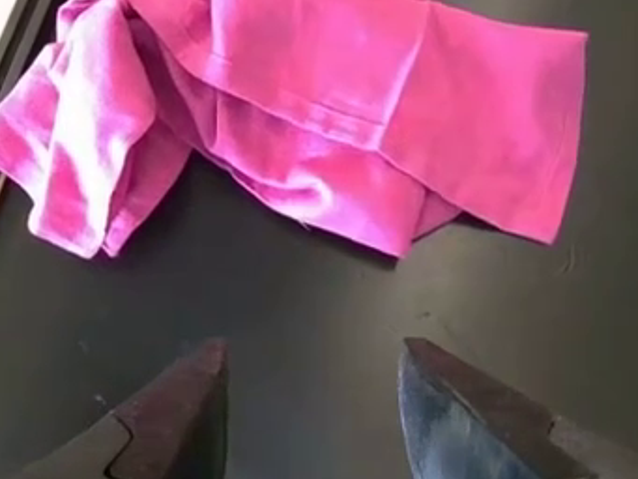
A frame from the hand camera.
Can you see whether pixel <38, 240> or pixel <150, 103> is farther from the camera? pixel <38, 240>
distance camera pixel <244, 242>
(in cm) 31.7 cm
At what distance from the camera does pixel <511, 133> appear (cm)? 31.8 cm
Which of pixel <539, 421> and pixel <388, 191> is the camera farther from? pixel <388, 191>
